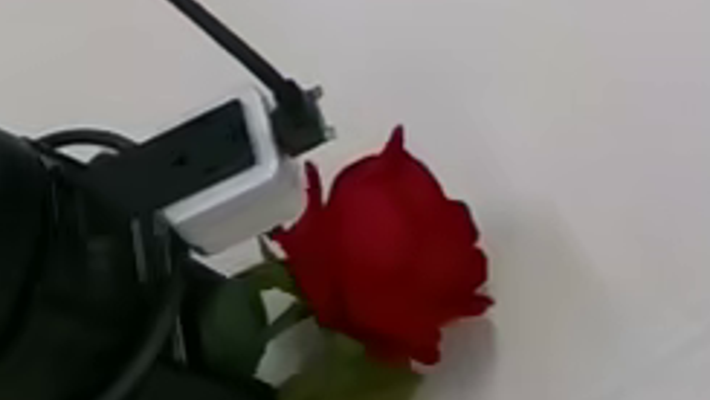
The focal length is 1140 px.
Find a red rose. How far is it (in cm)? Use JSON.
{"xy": [386, 253], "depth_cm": 39.4}
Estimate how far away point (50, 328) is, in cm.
34.5
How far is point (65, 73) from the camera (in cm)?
62.8
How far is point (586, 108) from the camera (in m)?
0.486
